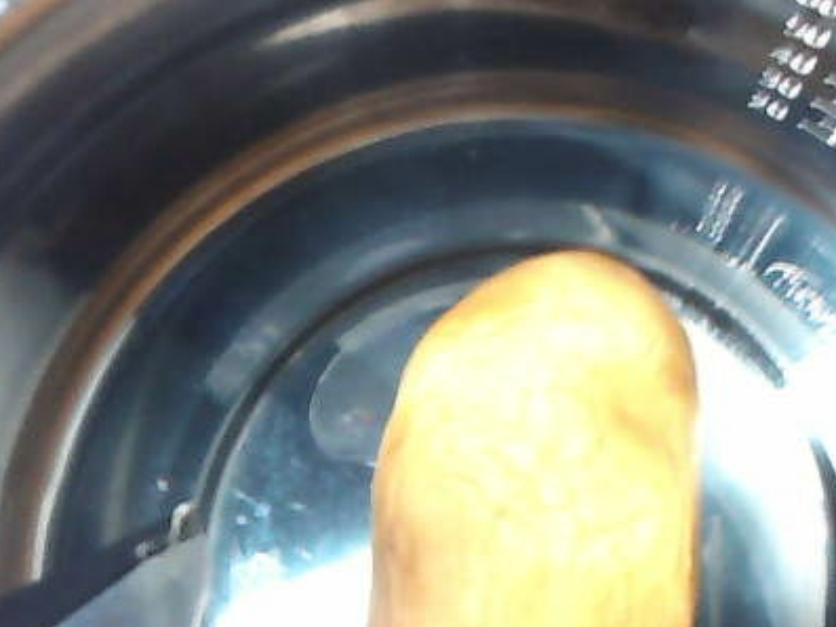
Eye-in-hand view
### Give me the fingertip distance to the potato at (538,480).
1.0 centimeters.

